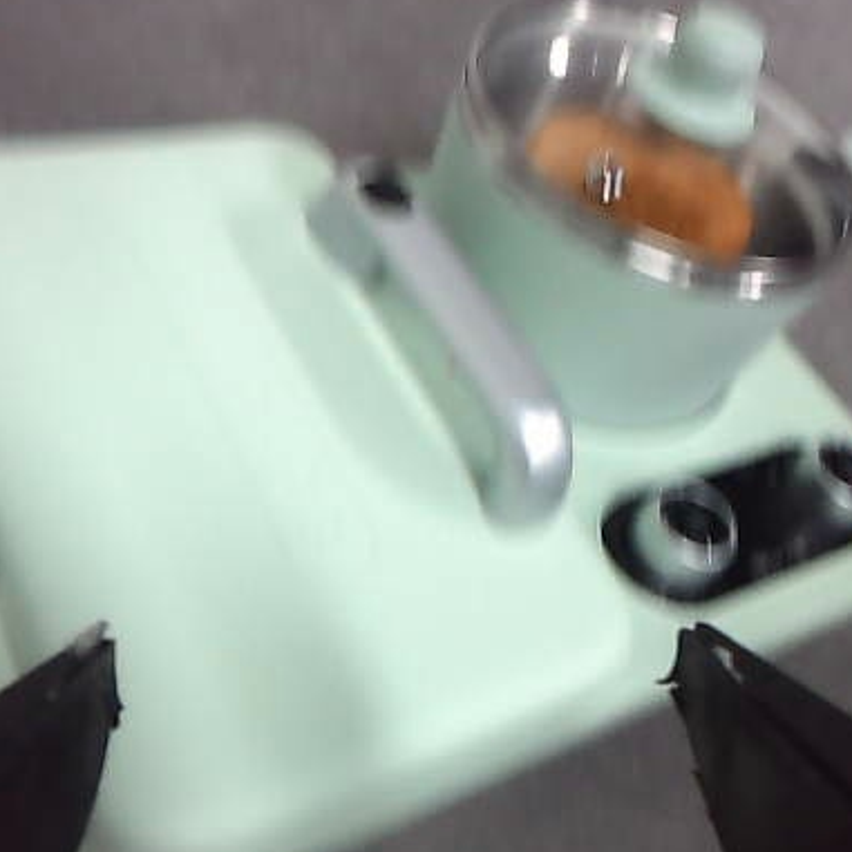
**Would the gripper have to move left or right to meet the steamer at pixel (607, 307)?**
right

